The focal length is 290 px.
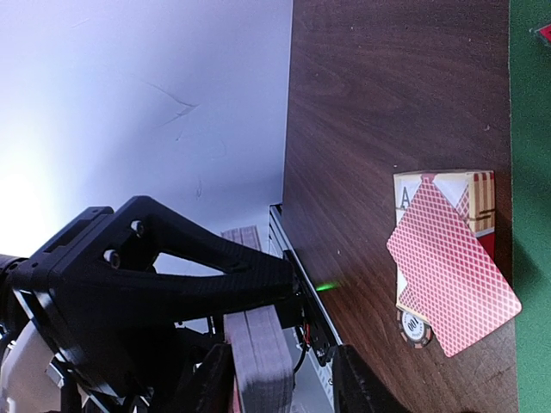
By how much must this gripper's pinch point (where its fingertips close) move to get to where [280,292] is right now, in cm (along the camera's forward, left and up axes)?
(0.3, 0.1, 2.5)

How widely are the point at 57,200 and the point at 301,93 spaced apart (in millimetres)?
489

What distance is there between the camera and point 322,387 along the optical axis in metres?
0.390

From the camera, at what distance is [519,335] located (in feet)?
0.339

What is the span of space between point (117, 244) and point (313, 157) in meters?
0.287

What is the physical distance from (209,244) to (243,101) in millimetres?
383

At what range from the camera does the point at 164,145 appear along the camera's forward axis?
1.517 ft

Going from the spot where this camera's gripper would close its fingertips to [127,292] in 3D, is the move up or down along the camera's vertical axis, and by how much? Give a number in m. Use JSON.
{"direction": "up", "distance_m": 0.028}

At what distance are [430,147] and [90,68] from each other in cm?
47.2

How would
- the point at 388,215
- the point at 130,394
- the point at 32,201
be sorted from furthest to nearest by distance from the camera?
the point at 32,201
the point at 388,215
the point at 130,394

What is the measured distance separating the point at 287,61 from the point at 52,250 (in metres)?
0.424

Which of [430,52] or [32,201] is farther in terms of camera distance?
[32,201]

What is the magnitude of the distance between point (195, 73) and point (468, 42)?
1.282 feet

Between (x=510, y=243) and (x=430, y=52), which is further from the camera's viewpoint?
(x=430, y=52)

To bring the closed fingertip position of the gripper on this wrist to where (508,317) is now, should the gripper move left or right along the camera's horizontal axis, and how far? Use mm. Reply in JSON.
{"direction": "right", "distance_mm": 102}

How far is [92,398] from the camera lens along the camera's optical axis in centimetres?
9.5

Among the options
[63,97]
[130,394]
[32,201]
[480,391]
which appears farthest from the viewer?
[32,201]

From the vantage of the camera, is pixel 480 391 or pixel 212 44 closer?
pixel 480 391

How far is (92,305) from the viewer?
0.075m

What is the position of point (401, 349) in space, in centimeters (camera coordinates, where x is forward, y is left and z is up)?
(20.9, -10.2, -12.1)

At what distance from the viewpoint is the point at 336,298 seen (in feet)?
1.087

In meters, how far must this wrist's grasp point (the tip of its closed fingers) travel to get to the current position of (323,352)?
0.304

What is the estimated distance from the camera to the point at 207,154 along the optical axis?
0.489 m

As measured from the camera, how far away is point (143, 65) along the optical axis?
383mm

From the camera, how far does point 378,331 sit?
9.60 inches

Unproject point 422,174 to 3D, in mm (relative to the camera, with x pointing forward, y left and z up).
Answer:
(152, -81, 17)

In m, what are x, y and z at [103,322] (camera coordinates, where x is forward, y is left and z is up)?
(0.079, 0.058, -0.039)
